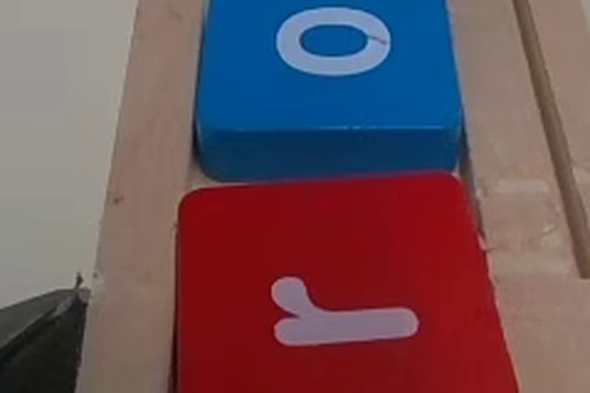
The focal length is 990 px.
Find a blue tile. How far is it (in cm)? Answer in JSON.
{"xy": [329, 72], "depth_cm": 11.6}
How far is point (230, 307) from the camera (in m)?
0.093
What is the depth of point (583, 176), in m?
0.111
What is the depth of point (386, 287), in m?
0.094
